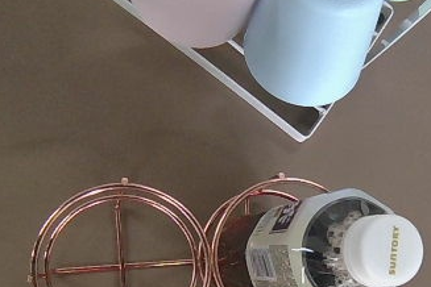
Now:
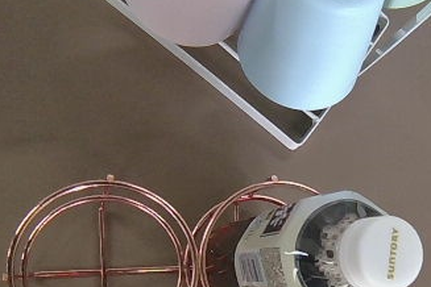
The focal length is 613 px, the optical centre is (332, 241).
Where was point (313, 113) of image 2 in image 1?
[319, 107]
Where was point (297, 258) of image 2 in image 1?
[304, 255]
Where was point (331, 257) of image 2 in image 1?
[338, 253]
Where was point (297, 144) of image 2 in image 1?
[304, 136]
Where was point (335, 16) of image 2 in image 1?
[335, 18]
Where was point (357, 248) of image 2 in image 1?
[360, 246]
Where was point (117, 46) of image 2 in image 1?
[128, 47]
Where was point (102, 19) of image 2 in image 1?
[111, 20]
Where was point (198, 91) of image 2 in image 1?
[207, 88]
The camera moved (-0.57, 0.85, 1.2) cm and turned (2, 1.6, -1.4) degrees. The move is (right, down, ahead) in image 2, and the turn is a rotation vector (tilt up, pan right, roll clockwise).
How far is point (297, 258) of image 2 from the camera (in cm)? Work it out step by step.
In image 1: (304, 255)
Lens distortion: small
Corrected for the turn = (304, 255) rotated by (-2, -1.6, 1.4) degrees = (286, 276)
Disparity in y = 276 - 258 = 18 px
Pixels from centre = 276 - 241 = 35 px
Depth = (focal length · move down - pixels from centre · move ahead) / disparity = (613 · 0.85 - 35 · 1.2) / 18 = (521.05 - 42) / 18 = 479.05 / 18 = 26.6 cm
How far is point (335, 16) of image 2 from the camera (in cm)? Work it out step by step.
In image 1: (335, 18)
Lens distortion: small
Corrected for the turn = (335, 18) rotated by (-2, -1.6, 1.4) degrees = (323, 42)
Disparity in y = 42 - 16 = 26 px
Pixels from centre = 42 - 241 = -199 px
Depth = (focal length · move down - pixels from centre · move ahead) / disparity = (613 · 0.85 - (-199) · 1.2) / 26 = (521.05 - (-238.8)) / 26 = 759.85 / 26 = 29.2 cm
